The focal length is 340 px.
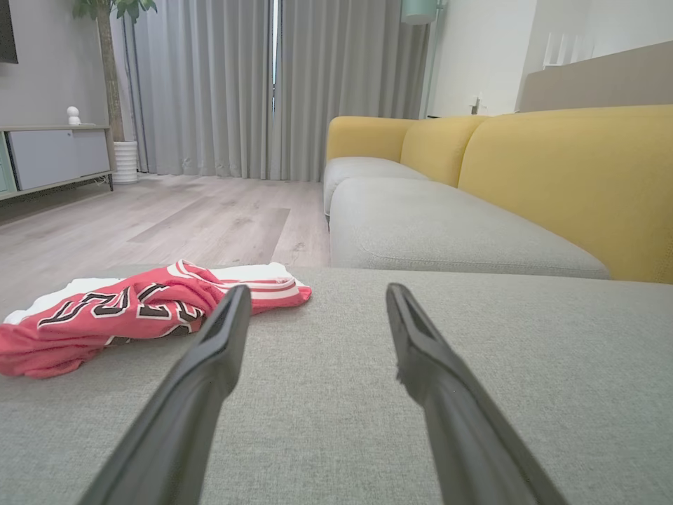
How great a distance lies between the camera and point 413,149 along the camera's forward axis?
98.09 inches

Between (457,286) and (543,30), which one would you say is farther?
(543,30)

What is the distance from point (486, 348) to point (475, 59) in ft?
8.532

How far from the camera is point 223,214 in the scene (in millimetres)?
2212

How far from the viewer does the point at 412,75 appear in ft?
11.750

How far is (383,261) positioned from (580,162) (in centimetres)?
64.7

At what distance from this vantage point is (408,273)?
50.5 centimetres

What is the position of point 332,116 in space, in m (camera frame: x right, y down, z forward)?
(-0.044, -1.418, 3.643)

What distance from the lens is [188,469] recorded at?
0.058 metres

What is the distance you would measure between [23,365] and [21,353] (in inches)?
0.42

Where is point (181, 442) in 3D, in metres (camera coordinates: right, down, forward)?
(-0.028, 0.034, 0.058)

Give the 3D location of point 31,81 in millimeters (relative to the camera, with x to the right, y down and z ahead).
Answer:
(-2093, -1186, 2191)

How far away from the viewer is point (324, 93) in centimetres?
357.8

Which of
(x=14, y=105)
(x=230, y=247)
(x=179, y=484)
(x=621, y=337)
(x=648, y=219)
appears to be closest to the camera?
(x=179, y=484)

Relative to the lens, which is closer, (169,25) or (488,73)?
(488,73)

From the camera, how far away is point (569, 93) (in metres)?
1.452

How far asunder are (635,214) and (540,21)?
1.468 metres

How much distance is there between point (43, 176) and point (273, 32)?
249.9 cm

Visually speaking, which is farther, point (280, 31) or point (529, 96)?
point (280, 31)

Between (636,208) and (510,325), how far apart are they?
629 mm

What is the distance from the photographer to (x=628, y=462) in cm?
21.8

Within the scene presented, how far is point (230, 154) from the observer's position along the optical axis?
370.3 centimetres

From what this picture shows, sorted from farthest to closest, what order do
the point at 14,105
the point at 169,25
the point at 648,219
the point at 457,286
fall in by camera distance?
the point at 169,25 > the point at 14,105 > the point at 648,219 > the point at 457,286
